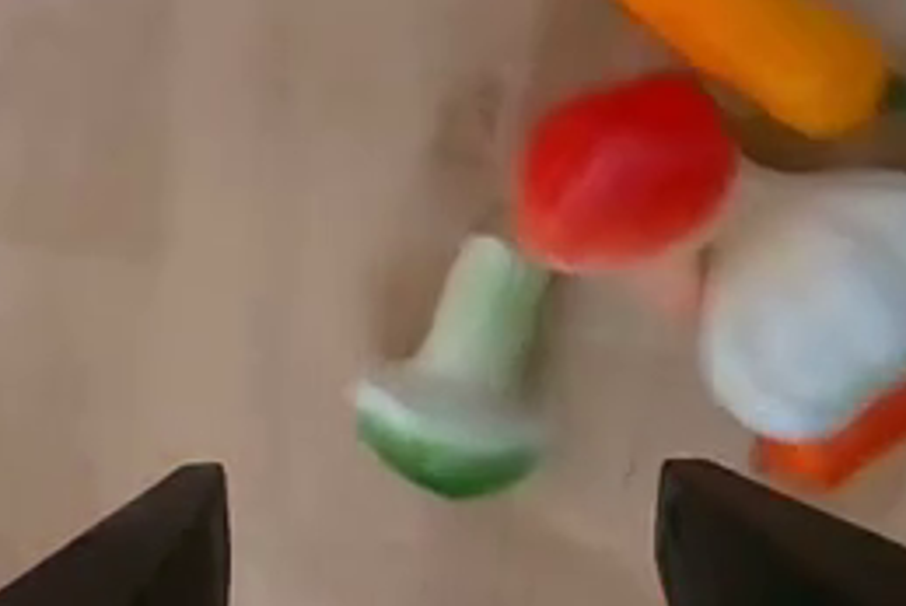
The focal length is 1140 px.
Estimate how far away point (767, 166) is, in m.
0.147
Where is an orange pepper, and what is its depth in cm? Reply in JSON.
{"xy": [711, 1], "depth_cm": 13.3}
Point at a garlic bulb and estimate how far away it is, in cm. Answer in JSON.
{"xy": [841, 292], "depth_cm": 13.1}
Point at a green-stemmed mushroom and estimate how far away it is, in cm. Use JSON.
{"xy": [466, 390], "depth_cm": 15.3}
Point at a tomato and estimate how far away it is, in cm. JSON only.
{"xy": [624, 169], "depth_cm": 13.3}
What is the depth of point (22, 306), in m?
0.172
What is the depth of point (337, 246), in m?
0.163
